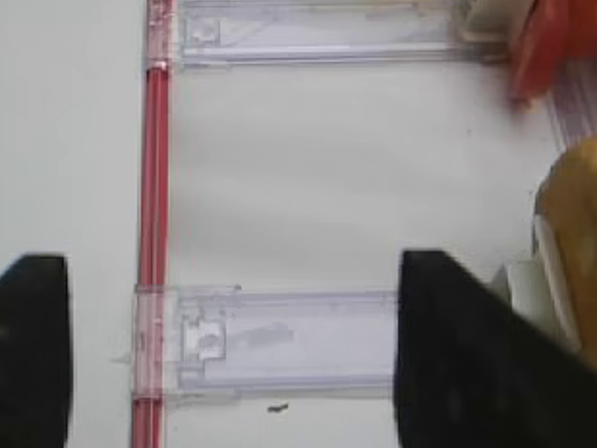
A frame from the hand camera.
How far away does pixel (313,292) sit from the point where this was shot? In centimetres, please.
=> 34.9 centimetres from the camera.
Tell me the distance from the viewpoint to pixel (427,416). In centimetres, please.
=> 11.0 centimetres from the camera.
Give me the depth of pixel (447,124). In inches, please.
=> Depth: 15.0 inches.
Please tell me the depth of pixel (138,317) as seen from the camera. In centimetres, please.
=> Approximately 34.2 centimetres.
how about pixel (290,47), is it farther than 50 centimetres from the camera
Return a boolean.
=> false
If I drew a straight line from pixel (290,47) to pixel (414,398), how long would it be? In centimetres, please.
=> The distance is about 29.6 centimetres.
